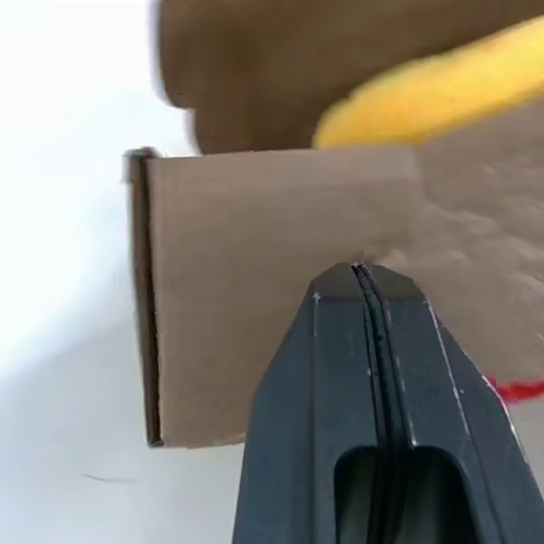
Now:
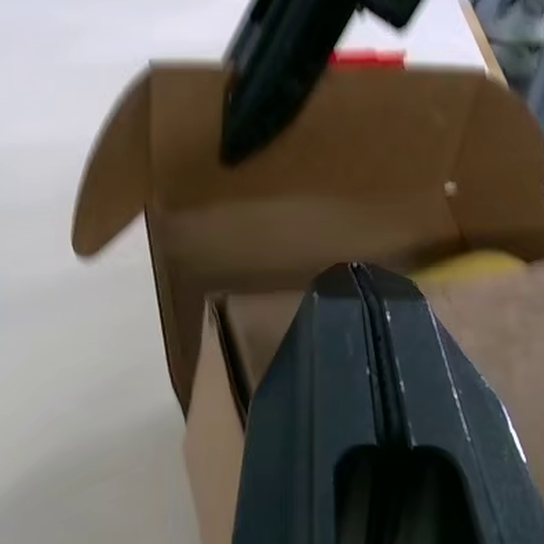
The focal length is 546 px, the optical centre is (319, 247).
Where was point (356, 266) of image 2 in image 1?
on the gripper
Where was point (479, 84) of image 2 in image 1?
out of view
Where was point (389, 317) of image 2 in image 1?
on the gripper
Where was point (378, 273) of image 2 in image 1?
on the gripper
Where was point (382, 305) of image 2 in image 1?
on the gripper
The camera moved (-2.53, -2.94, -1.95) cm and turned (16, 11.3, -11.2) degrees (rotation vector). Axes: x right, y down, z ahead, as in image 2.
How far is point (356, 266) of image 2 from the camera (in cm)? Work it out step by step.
Same point in image 1: it moves with the camera, so can't triangulate
Depth ≈ 9.4 cm
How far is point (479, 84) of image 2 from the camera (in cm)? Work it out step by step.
Same point in image 1: out of view, so can't triangulate
Depth ≈ 23.4 cm
